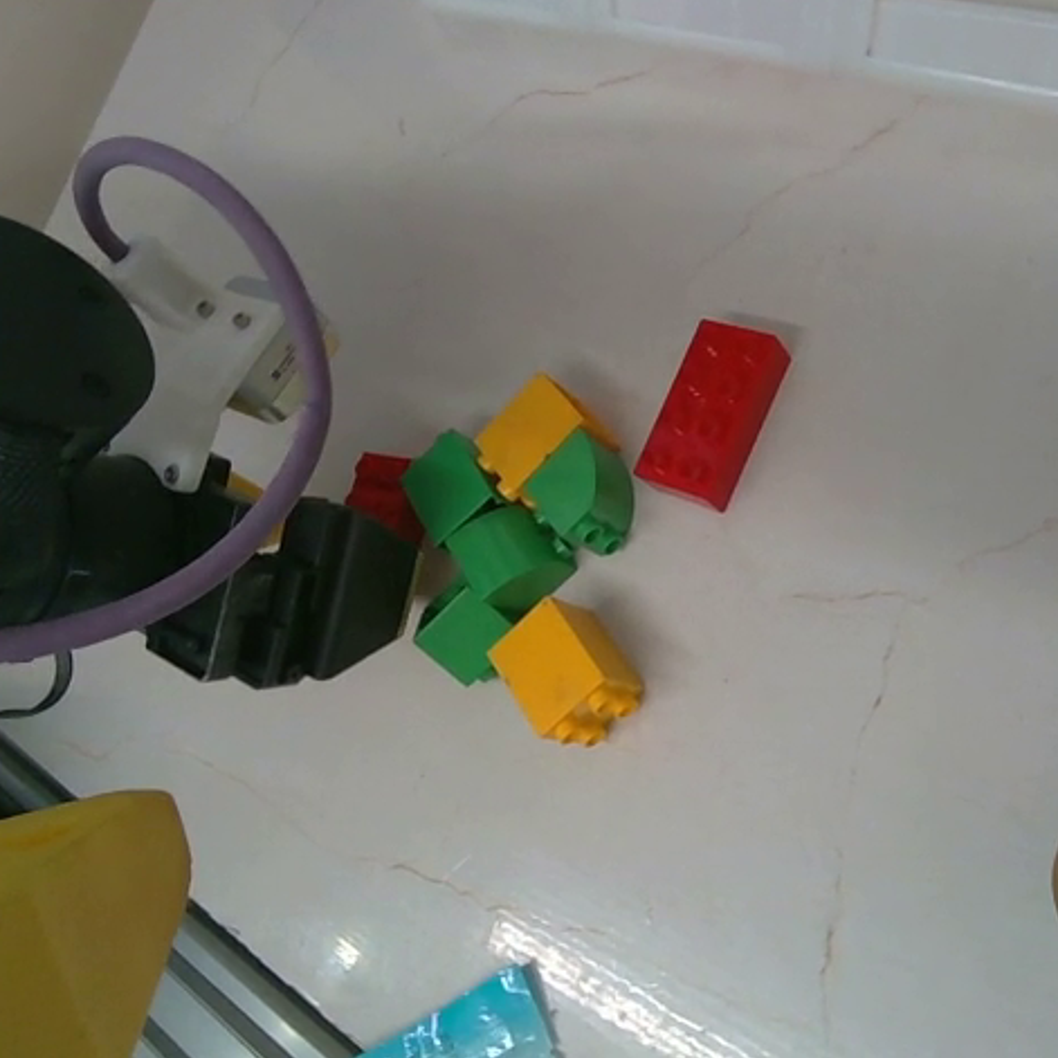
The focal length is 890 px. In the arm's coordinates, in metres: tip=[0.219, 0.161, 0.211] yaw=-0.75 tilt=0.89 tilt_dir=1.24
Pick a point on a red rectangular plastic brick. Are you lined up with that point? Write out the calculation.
Red rectangular plastic brick: at (731, 376)
Spot straight below the gripper: (918, 827)
Offset right in the image ≈ -0.046 m
Offset up in the image ≈ 0.150 m
Image right, in the arm's axes = (cos(yaw), sin(yaw)) = (cos(-0.75), sin(-0.75)) = (0.732, -0.682)
Image up, in the arm's axes = (-sin(yaw), cos(yaw)) = (0.682, 0.732)
Move = offset right * image right + offset up * image up = -0.046 * (0.732, -0.682) + 0.150 * (0.682, 0.732) = (0.069, 0.141) m
Target = tip + move = (0.219, 0.161) + (0.069, 0.141) = (0.288, 0.302) m
Length of the move = sqrt(0.069^2 + 0.141^2) = 0.157 m
Lined up (within 0.02 m)? 0.157 >= 0.02, so no
